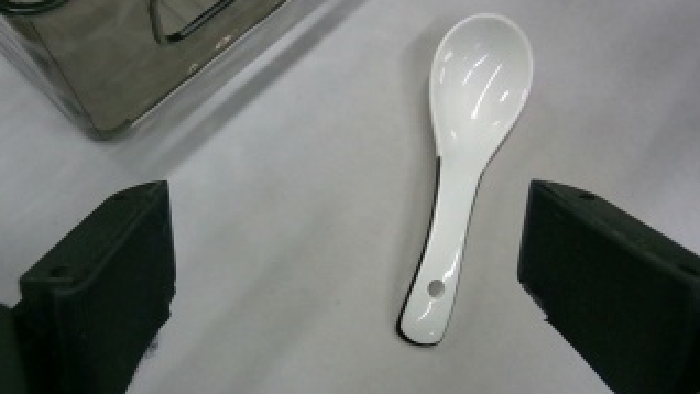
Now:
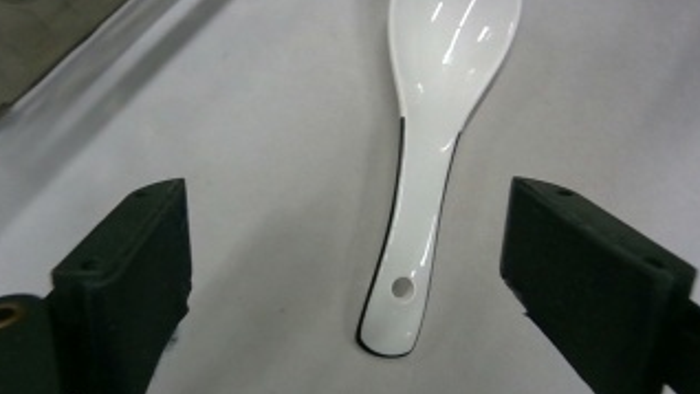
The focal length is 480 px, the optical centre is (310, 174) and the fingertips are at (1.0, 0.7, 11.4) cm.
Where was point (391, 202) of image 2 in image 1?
[428, 222]
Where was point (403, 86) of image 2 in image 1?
[440, 132]
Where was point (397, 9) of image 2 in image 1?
[436, 73]
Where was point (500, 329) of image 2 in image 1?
[513, 330]
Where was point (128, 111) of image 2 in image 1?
[222, 134]
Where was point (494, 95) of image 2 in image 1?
[508, 146]
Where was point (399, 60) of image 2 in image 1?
[436, 112]
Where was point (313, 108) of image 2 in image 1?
[367, 144]
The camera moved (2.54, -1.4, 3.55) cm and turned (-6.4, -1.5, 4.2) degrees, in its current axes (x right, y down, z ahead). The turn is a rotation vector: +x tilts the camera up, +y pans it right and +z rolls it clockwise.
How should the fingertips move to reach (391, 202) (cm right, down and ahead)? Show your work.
Match in image 1: (428, 222)
Lens distortion: small
Without the rotation = (428, 222) rotated by (6.4, 1.5, -4.2) degrees = (442, 159)
Disparity in x = 442 - 391 = 51 px
Pixels from centre = 442 - 310 = 132 px
Depth = (focal length · move right - pixels from centre · move ahead) / disparity = (480 · 2.54 - 132 · 3.55) / 51 = (1219.2 - 468.6) / 51 = 750.6 / 51 = 14.7 cm
Right of the camera = (x - centre x) · depth / focal length = (391 - 310) · 14.7 / 480 = 2.5 cm
Down from the camera = (y - centre y) · depth / focal length = (202 - 174) · 14.7 / 480 = 0.9 cm
From the fingertips = (right, down, depth) - fingertips = (2.5, 0.9, 14.7) - (1.0, 0.7, 11.4) = (1.5, 0.2, 3.3) cm
Between the fingers? no
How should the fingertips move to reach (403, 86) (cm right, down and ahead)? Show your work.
Match in image 1: (440, 132)
Lens distortion: small
Without the rotation = (440, 132) rotated by (6.4, 1.5, -4.2) degrees = (450, 67)
Disparity in x = 450 - 403 = 47 px
Pixels from centre = 450 - 310 = 140 px
Depth = (focal length · move right - pixels from centre · move ahead) / disparity = (480 · 2.54 - 140 · 3.55) / 47 = (1219.2 - 497) / 47 = 722.2 / 47 = 15.4 cm
Right of the camera = (x - centre x) · depth / focal length = (403 - 310) · 15.4 / 480 = 3.0 cm
Down from the camera = (y - centre y) · depth / focal length = (86 - 174) · 15.4 / 480 = -2.8 cm
From the fingertips = (right, down, depth) - fingertips = (3.0, -2.8, 15.4) - (1.0, 0.7, 11.4) = (2.0, -3.5, 4.0) cm
Between the fingers? no
